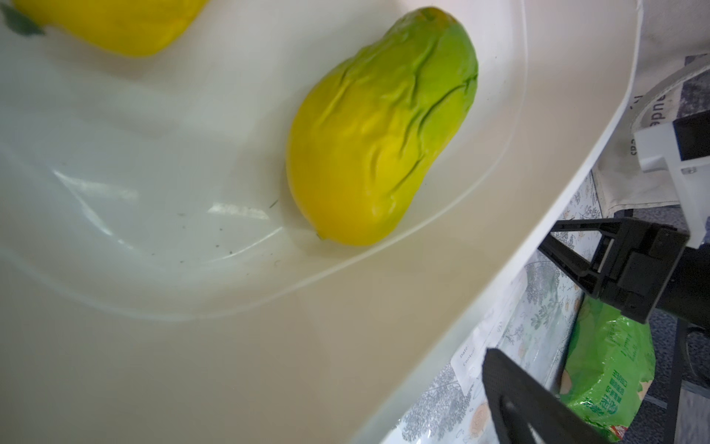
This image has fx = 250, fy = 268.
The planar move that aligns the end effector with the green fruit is 0 inches to the right and 3 inches up.
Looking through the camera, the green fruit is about 3 inches away.
